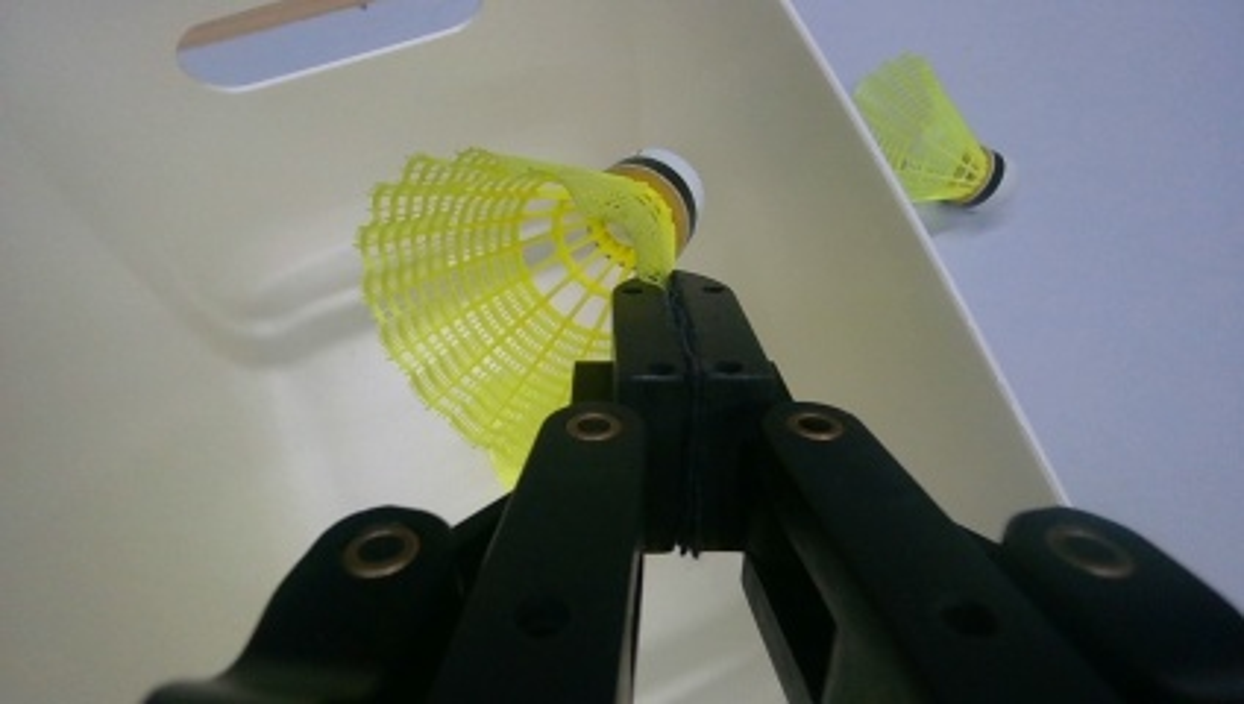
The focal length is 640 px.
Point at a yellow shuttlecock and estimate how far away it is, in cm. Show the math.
Pixel: (949, 168)
Opposite edges: (874, 75), (976, 203)
Apparent size = √((976 − 874)² + (203 − 75)²) = 164 px
Actual size ≈ 7.2 cm
Depth = focal length × actual size / apparent size = 640 × 7.2 / 164 = 28.1 cm
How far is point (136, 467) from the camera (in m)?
0.225
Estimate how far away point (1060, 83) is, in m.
0.324
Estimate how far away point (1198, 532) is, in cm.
26.7
